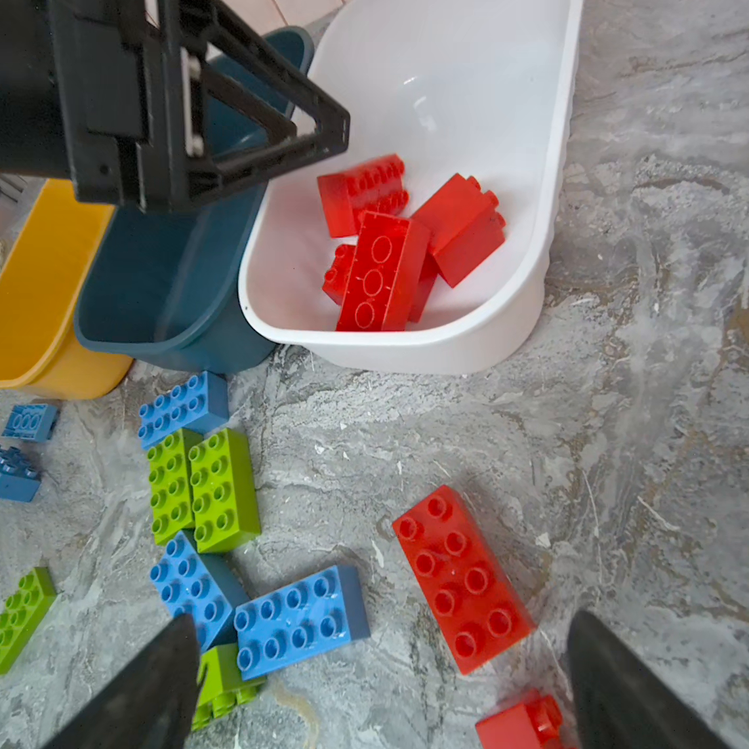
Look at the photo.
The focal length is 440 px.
Question: how far forward along the approach axis is the white container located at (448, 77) relative to the finger tips
In mm, please. Digits only.
Answer: 306

Question: how far forward along the approach axis is the smaller red lego located at (361, 189) relative to the finger tips
In mm, please. Digits only.
Answer: 207

Question: how far forward along the approach axis is the blue brick located at (308, 618) relative to the finger tips
In mm, please. Digits only.
Answer: 79

Question: you need to point at the white container - up or down in your camera picture?
Answer: up

Question: In which lateral direction, left or right, does the blue brick located at (308, 618) sit relative to the gripper?
Answer: left

